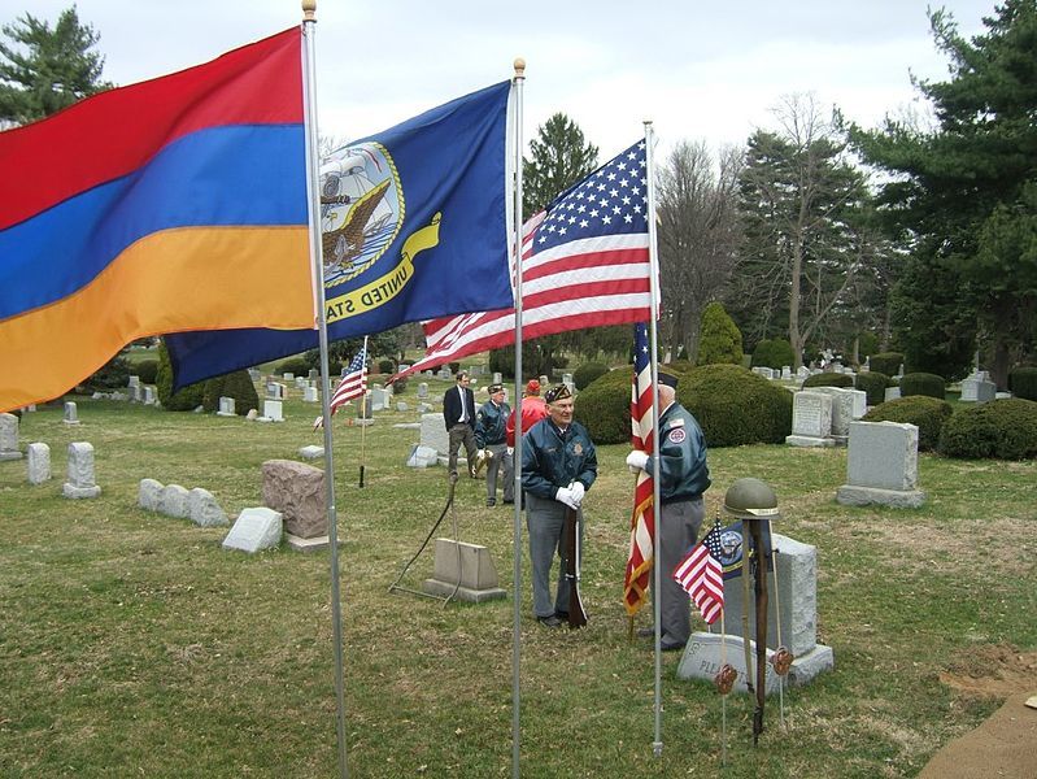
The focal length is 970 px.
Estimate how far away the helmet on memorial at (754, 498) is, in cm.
579.7
